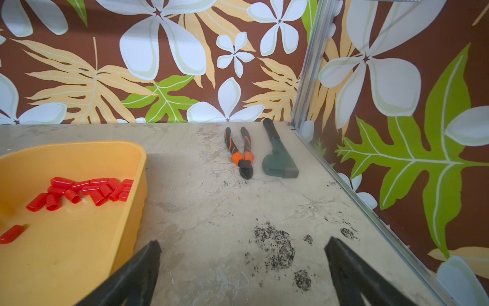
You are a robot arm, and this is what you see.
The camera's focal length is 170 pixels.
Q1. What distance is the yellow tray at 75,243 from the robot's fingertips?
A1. 8.4 inches

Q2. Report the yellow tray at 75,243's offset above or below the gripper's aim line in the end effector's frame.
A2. 3.2 inches down

